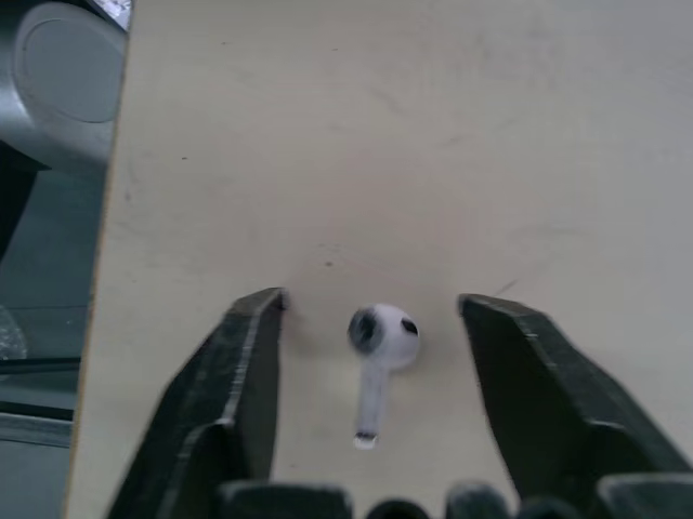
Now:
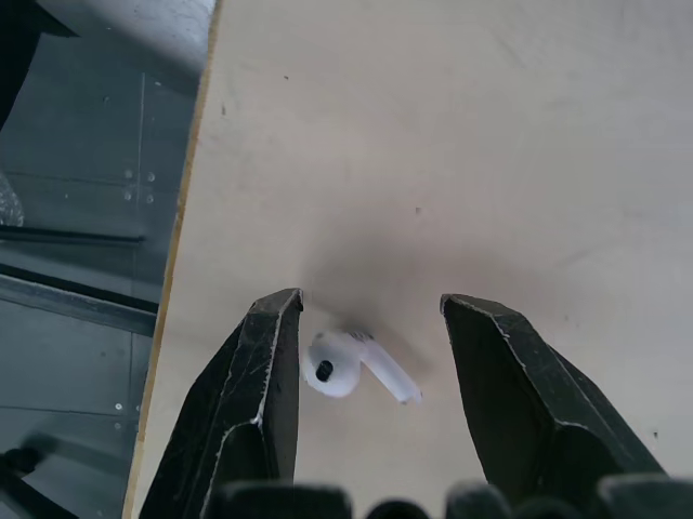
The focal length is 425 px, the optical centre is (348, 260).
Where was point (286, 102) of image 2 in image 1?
[186, 180]
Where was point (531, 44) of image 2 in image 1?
[411, 93]
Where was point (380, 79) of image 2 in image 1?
[273, 146]
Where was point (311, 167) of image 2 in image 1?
[216, 237]
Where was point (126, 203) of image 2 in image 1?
hidden
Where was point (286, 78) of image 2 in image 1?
[184, 159]
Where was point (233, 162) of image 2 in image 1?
[139, 245]
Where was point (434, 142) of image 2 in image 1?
[335, 195]
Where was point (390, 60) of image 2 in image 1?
[279, 127]
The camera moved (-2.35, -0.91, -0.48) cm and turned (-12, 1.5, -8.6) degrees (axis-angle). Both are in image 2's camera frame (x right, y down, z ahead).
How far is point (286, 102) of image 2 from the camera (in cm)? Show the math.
Match in image 1: (186, 180)
Lens distortion: small
With the camera's turn undone = (186, 180) rotated by (12, -1.5, 8.6) degrees = (183, 54)
Shift in x = 183 - 286 = -103 px
Pixels from centre = 183 - 348 = -165 px
Depth = (focal length * move right - pixels from centre * move ahead) / shift = (425 * (-2.35) - (-165) * (-0.48)) / (-103) = (-998.75 - 79.2) / (-103) = -1077.95 / (-103) = 10.5 cm
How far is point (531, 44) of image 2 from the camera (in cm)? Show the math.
Match in image 1: (411, 93)
Lens distortion: small
With the camera's turn undone = (411, 93) rotated by (12, -1.5, 8.6) degrees = (440, -7)
Shift in x = 440 - 531 = -91 px
Pixels from centre = 440 - 348 = 92 px
Depth = (focal length * move right - pixels from centre * move ahead) / shift = (425 * (-2.35) - 92 * (-0.48)) / (-91) = (-998.75 - (-44.16)) / (-91) = -954.59 / (-91) = 10.5 cm
